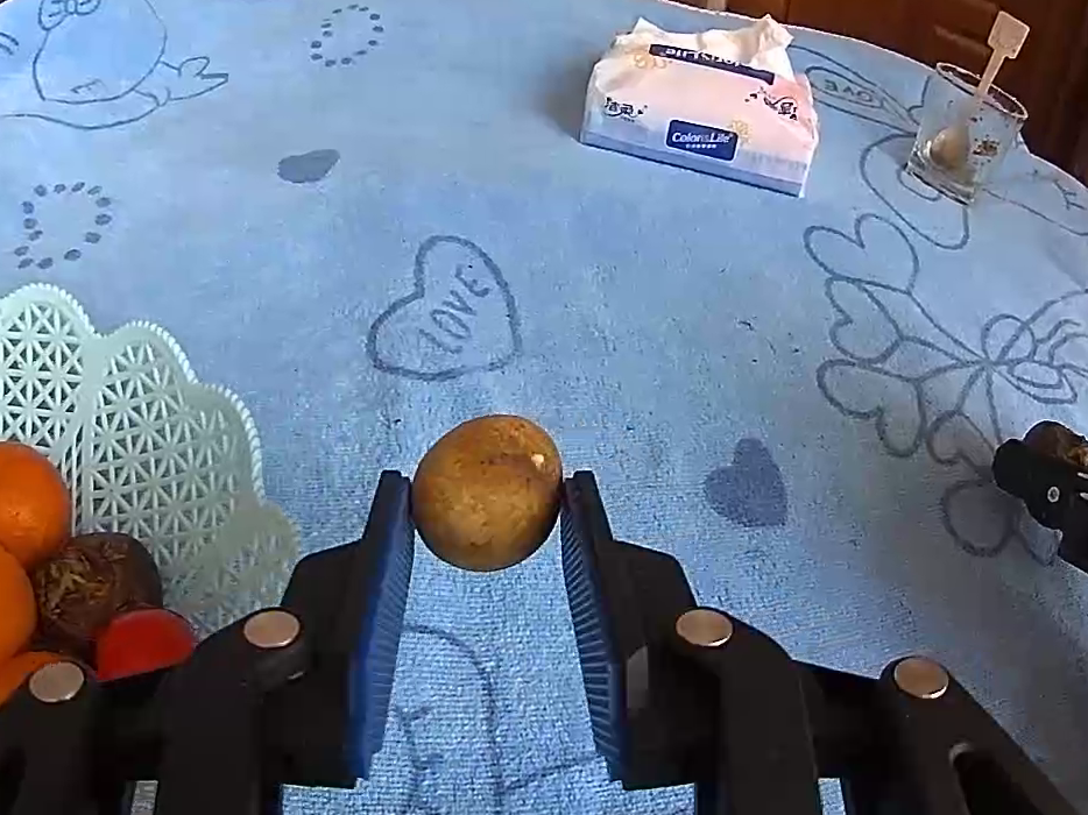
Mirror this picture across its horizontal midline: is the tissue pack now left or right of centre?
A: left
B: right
B

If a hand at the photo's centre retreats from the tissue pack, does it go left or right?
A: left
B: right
A

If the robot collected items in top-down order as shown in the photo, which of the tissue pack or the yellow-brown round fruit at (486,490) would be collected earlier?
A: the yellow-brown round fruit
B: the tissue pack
B

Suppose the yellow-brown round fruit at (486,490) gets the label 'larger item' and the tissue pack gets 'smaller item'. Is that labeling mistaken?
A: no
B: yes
B

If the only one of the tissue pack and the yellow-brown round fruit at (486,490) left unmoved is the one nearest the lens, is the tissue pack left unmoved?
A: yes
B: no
B

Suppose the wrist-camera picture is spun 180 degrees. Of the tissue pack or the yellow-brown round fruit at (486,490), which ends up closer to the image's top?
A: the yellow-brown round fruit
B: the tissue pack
A

